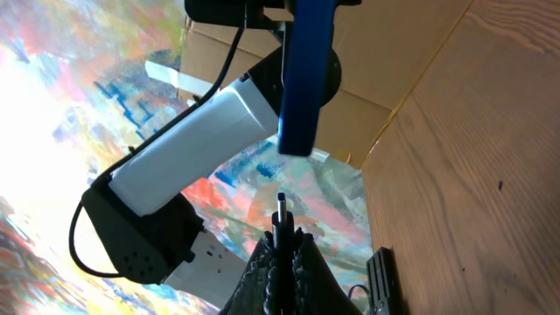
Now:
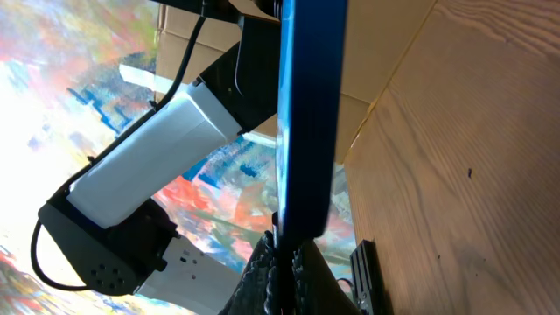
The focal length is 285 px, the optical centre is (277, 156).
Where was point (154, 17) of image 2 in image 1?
[182, 16]
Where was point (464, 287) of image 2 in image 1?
[491, 302]
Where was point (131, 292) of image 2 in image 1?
[158, 282]
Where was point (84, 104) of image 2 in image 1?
[109, 98]
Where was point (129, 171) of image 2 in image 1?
[165, 166]
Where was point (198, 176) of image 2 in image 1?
[214, 174]
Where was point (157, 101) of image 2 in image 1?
[182, 97]
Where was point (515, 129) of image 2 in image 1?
[554, 144]
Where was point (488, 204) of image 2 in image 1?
[520, 218]
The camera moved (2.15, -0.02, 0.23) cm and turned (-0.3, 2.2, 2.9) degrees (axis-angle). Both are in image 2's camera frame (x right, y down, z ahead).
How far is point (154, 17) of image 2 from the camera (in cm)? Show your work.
In image 1: (182, 16)
Lens distortion: small
Corrected for the turn = (182, 16) rotated by (0.3, -2.2, -2.9) degrees = (162, 17)
Parallax in x = 162 - 154 = 8 px, too small to triangulate
Estimated depth ≈ 74.1 cm
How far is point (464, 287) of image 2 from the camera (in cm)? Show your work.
In image 1: (491, 302)
Lens distortion: small
Corrected for the turn = (491, 302) rotated by (0.3, -2.2, -2.9) degrees = (481, 286)
Parallax in x = 481 - 464 = 17 px
Pixels from centre = 481 - 277 = 204 px
Depth = (focal length × move right - pixels from centre × move ahead) / parallax = (285 × 2.15 - 204 × 0.23) / 17 = (612.75 - 46.92) / 17 = 565.83 / 17 = 33.3 cm
